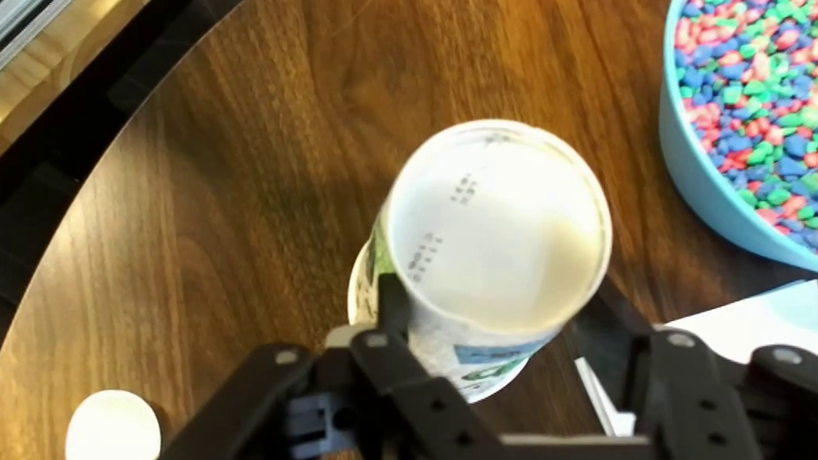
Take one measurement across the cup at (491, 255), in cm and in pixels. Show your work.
True size: about 5.8 cm
Edge pixels: (392, 187), (575, 312)
Size in pixels = sqrt((575 - 392)^2 + (312 - 187)^2) = 222 px
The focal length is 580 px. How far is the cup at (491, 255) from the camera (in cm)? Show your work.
Depth = focal length * true size / size in pixels = 580 * 5.8 / 222 = 15.2 cm
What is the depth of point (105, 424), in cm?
23.7
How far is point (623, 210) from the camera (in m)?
0.280
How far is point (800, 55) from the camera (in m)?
0.265
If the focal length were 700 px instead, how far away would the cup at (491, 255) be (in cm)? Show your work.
Depth = focal length * true size / size in pixels = 700 * 5.8 / 222 = 18.3 cm
